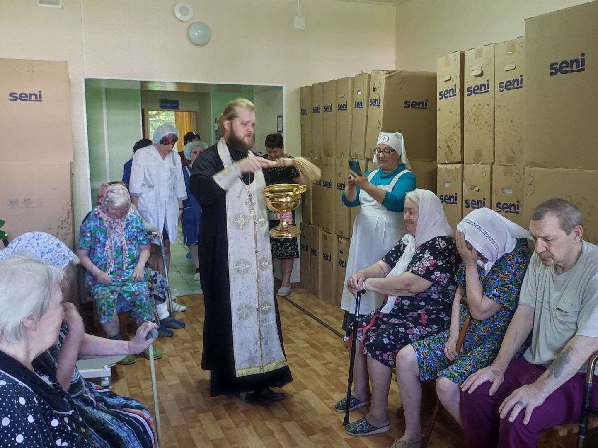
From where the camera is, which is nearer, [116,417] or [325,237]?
[116,417]

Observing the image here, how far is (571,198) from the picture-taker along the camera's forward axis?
2361 millimetres

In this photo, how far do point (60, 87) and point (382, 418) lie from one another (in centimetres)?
342

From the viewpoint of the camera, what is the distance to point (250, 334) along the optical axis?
10.4 ft

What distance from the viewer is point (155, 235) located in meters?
4.28

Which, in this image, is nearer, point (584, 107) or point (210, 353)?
point (584, 107)

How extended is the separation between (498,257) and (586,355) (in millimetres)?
611

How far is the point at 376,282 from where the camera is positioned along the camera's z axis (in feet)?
9.46

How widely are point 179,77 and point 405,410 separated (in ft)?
12.3

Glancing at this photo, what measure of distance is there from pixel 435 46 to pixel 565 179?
3250mm

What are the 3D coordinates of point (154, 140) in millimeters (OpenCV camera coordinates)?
(-1257, -734, 5149)

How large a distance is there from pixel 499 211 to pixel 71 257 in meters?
2.30

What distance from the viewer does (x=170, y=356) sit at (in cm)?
413

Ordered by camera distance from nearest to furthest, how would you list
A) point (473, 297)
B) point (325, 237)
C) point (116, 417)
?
point (116, 417) → point (473, 297) → point (325, 237)

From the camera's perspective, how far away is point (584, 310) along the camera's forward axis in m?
2.06

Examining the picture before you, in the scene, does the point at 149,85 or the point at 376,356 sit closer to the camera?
the point at 376,356

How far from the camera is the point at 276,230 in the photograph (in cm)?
311

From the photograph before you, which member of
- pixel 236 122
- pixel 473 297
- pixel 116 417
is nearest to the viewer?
pixel 116 417

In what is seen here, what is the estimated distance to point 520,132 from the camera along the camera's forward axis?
308 cm

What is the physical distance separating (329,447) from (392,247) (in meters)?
1.24

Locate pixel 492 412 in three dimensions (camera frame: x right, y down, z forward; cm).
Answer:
(77, 75, 226)

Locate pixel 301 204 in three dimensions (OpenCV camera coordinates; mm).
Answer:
(26, -199, 5862)

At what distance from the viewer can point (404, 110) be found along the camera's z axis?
4244mm
